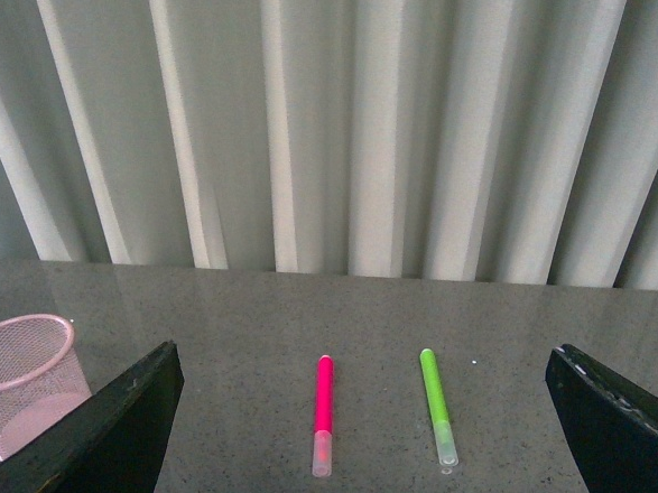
1. The spot at pixel (42, 347) — depth in cm? Digits only.
38.0
2. Say the depth of the spot at pixel (343, 92). Report lengths in cm. Digits only.
56.5
3. Which has the larger distance to the camera, the spot at pixel (413, 276) or the spot at pixel (650, 43)?
spot at pixel (413, 276)
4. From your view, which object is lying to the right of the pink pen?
The green pen is lying to the right of the pink pen.
5. please estimate depth for the green marker @ (435, 402)
Report lengths in cm. Digits only.
42.3
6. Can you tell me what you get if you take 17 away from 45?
You get 28.
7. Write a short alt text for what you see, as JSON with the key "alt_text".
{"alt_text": "Two bright pens and a mesh holder on a dark grey surface in front of a pale curtain, seen between two black gripper fingers."}
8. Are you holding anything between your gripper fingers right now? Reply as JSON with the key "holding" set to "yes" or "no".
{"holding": "no"}
